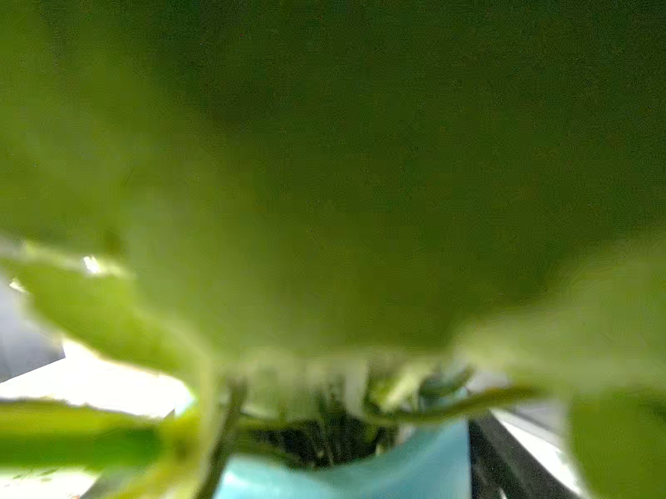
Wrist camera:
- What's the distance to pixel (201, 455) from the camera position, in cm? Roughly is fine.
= 7
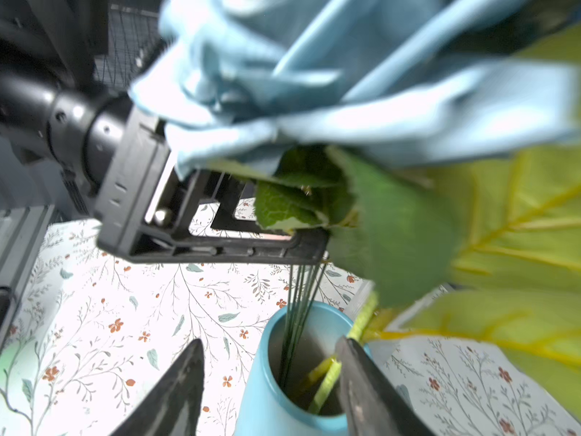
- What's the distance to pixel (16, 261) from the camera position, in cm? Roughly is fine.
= 38
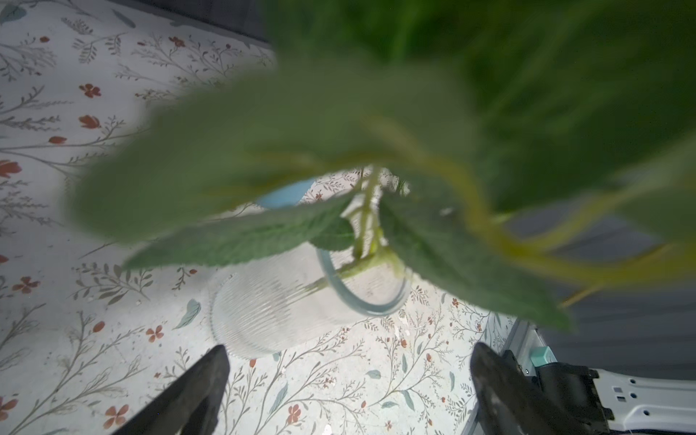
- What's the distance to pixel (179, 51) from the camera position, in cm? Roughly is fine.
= 35
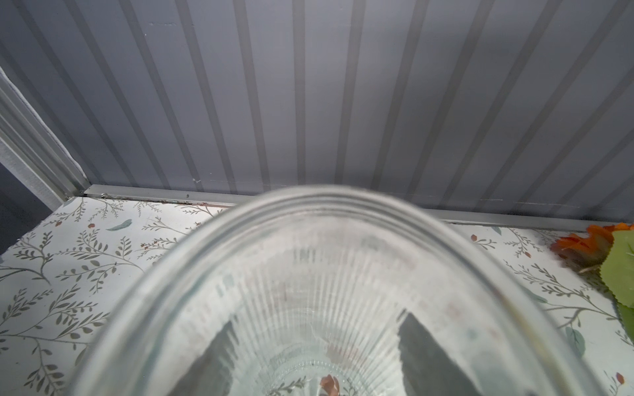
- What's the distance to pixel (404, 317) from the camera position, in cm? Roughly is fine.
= 10
